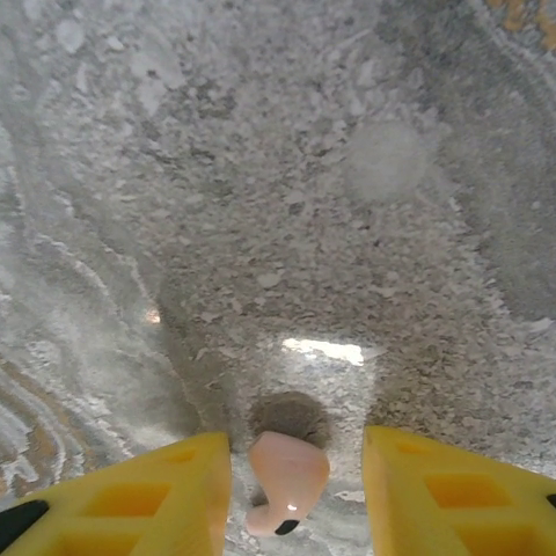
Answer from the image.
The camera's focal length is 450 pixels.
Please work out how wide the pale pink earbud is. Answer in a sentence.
The pale pink earbud measures 0.5 inches across.
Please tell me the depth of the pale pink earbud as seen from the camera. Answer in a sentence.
The distance from the camera to the pale pink earbud is 3.4 inches.
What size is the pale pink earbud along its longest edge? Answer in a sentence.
Along its longest axis, the pale pink earbud measures 0.8 inches.
